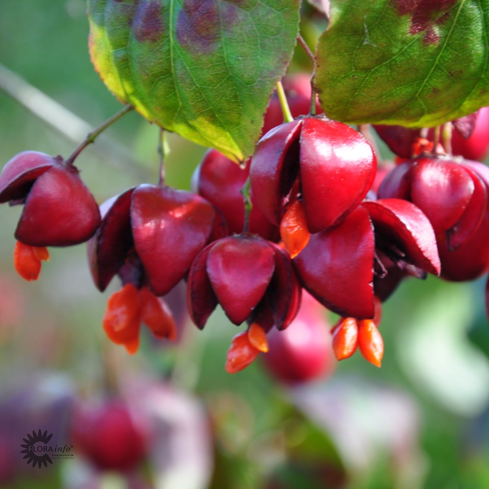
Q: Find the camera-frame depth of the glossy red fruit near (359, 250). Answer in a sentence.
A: The photo places the glossy red fruit near (359, 250) at a depth of 101 mm.
